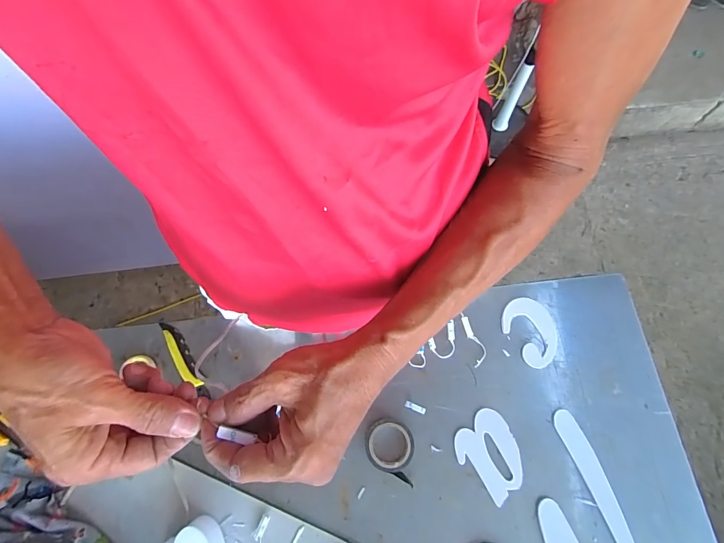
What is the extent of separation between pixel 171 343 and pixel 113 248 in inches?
38.36

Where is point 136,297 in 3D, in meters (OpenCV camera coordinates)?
(-0.775, 0.088, 1.293)

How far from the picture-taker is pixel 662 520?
0.42m

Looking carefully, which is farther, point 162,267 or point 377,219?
point 162,267

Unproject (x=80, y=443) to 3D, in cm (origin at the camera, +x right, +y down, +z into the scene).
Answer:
(-16.2, 9.9, 21.7)

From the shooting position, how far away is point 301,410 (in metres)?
0.23

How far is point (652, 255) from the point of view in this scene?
1282 mm

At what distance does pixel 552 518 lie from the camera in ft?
1.39

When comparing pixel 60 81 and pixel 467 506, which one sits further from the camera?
pixel 467 506

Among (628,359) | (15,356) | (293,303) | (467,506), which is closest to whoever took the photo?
(15,356)

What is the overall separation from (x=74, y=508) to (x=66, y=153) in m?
1.12

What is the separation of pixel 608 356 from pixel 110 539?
0.63 m

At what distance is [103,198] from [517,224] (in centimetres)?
137.3

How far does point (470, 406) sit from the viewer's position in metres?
0.47

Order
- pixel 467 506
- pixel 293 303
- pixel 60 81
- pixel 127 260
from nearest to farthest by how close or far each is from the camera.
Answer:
pixel 60 81 → pixel 293 303 → pixel 467 506 → pixel 127 260

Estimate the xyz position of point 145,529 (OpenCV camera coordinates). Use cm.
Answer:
(-24.5, 29.1, 42.5)

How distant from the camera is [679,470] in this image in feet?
1.44

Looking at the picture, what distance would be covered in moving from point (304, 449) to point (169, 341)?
1.122ft

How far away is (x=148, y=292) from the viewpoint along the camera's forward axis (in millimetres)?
1308

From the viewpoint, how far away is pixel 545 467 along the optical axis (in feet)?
1.44

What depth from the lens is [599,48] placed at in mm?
204

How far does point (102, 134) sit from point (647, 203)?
1.71 metres
